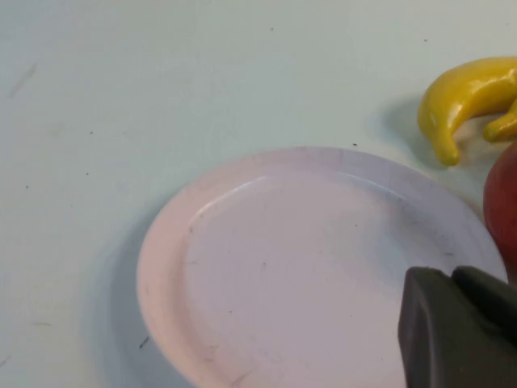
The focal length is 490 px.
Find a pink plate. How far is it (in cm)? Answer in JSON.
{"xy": [243, 267], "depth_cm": 27.3}
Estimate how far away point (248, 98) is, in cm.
40.2
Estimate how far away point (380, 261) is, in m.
0.270
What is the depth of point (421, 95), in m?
0.388
